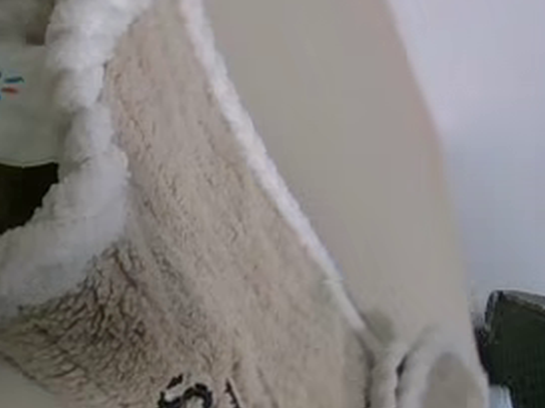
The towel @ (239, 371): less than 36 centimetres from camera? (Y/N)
Y.
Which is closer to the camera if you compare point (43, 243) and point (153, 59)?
Point (43, 243).
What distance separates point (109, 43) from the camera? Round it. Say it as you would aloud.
Twelve centimetres.
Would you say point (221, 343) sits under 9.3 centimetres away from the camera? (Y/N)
N.
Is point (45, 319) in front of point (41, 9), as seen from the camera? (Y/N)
Y.
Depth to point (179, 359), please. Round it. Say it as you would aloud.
Thirteen centimetres.
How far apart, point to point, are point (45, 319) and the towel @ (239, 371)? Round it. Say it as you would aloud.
Five centimetres.
